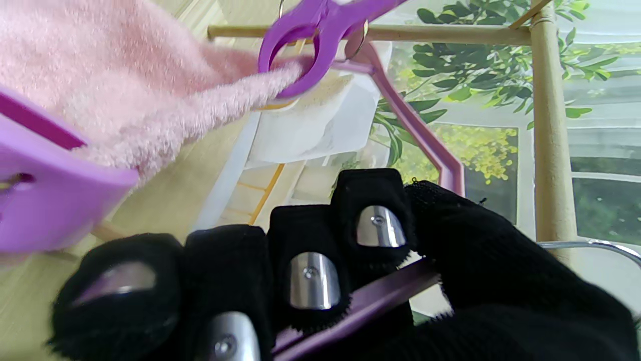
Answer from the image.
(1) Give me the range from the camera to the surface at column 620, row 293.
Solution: 0.272 m.
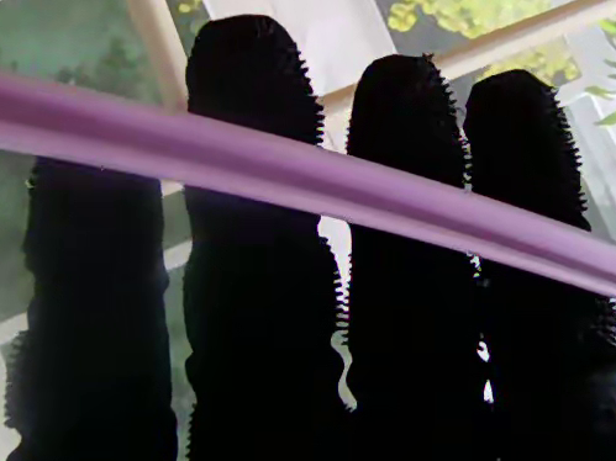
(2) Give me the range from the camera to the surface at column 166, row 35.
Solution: 0.309 m.
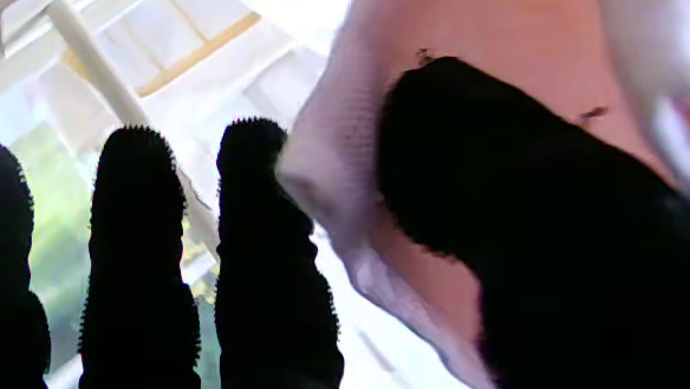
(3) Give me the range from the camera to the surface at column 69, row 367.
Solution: 0.490 m.
